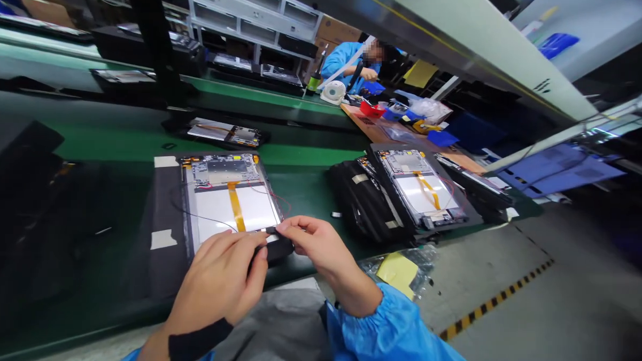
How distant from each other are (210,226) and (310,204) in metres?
0.867

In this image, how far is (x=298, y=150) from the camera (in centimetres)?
55.6

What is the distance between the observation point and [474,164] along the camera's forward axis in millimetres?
974

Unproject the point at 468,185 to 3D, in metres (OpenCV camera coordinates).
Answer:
(0.349, 0.014, 0.411)

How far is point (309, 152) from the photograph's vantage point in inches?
22.23

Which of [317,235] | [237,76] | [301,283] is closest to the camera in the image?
[317,235]

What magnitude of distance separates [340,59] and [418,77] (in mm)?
557

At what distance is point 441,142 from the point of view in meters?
0.985

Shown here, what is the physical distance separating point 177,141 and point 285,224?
42.6 cm

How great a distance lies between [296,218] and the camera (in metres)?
0.255

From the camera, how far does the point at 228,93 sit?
0.664 m

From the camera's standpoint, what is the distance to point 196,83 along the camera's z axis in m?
0.613

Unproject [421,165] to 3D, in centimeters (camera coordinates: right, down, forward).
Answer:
(21.0, -4.1, 35.7)

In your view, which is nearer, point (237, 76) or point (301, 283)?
point (301, 283)

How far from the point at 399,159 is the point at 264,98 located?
2.421 ft

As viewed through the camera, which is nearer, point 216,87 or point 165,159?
point 165,159

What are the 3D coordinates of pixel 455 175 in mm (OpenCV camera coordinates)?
(330, -18, 422)

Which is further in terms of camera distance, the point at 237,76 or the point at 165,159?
the point at 237,76

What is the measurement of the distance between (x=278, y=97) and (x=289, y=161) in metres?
0.559

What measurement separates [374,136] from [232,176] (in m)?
0.726

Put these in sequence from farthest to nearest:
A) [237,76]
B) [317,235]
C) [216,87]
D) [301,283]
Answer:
[237,76], [216,87], [301,283], [317,235]

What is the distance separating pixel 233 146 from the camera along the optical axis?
45.0 centimetres

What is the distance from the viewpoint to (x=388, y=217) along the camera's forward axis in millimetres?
345
